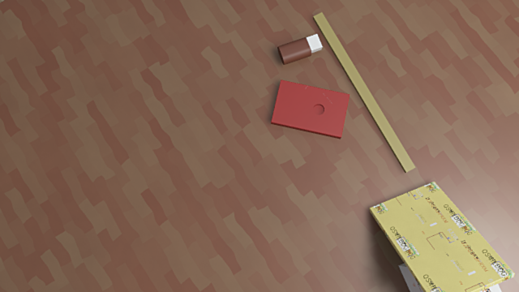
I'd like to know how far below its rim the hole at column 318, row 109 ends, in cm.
0.4cm
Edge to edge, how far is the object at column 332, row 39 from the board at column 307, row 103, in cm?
1.1cm
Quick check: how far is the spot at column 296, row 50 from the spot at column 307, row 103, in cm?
6.4cm
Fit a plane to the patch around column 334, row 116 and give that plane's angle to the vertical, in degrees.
90 degrees
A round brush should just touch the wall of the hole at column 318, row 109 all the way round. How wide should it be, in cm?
1.3cm
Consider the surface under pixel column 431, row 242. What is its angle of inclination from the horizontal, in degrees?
37 degrees
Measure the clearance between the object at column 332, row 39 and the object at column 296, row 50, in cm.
1.0cm
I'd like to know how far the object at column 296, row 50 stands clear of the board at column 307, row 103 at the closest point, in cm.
1.9cm
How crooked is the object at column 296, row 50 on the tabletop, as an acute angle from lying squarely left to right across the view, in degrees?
20 degrees
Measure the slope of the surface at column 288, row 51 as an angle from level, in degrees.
2 degrees
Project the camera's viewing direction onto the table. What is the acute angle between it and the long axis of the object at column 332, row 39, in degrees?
26 degrees
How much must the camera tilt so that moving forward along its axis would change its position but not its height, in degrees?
78 degrees
